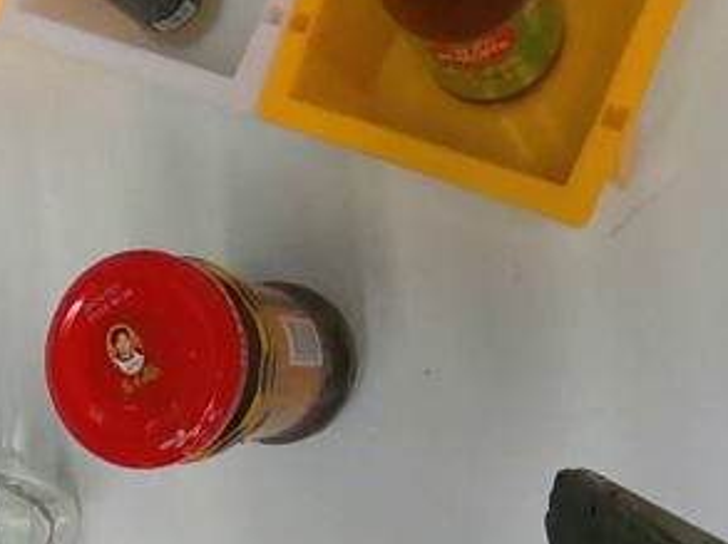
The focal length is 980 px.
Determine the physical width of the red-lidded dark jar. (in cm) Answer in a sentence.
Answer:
The real width of the red-lidded dark jar is roughly 5.7cm.
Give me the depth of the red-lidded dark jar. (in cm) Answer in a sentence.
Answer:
The camera sees the red-lidded dark jar at a depth of 28.1cm.
